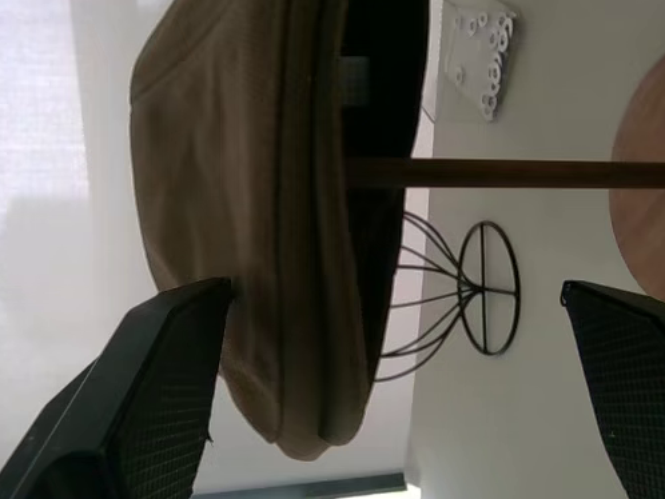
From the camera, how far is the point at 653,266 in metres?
0.26

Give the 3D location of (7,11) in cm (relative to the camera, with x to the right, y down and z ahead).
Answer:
(-36.9, -27.2, 60.6)

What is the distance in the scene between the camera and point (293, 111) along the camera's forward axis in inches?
3.46

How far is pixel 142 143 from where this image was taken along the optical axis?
154 millimetres

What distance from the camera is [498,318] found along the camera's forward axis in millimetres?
456

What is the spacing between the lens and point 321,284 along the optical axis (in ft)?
0.32

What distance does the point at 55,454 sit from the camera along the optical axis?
0.06 m

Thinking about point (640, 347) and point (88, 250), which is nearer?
point (640, 347)

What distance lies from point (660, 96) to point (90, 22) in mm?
603

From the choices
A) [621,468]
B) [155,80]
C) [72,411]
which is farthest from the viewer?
[155,80]

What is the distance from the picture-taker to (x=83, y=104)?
64.7 centimetres

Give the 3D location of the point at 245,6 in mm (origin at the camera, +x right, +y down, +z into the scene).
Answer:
(-15, -41, 88)

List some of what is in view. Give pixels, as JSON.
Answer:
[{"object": "black wire form", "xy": [456, 288]}]

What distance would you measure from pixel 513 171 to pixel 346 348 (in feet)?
0.41

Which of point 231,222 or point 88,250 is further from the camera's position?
point 88,250

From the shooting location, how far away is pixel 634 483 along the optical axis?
80 millimetres

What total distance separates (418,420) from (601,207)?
452mm
